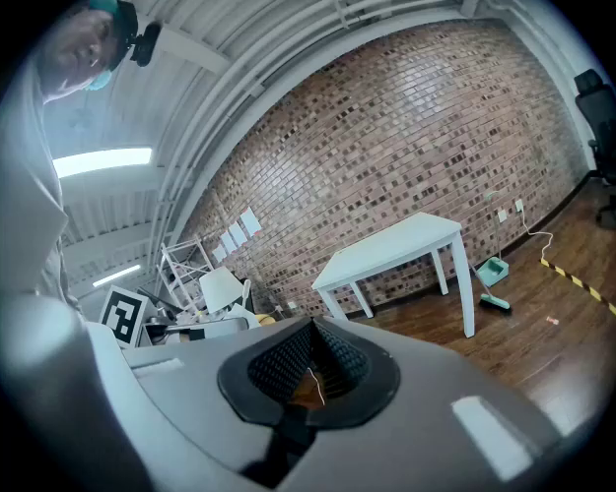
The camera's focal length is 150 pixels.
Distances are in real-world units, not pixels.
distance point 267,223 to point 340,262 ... 95 centimeters
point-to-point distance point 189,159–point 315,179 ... 163 centimeters
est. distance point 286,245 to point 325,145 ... 104 centimeters
